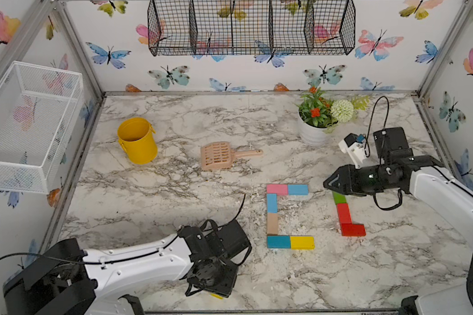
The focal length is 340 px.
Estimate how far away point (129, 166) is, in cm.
104.4
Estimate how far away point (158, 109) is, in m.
1.194
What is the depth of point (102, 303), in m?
0.573
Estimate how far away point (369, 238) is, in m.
0.896
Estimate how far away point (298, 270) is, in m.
0.848
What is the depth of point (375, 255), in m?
0.870
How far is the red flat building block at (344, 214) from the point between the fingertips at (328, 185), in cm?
12.7
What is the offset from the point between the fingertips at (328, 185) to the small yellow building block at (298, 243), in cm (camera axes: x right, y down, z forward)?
-7.6, 15.4, 1.2
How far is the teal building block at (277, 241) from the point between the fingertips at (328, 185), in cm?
19.8
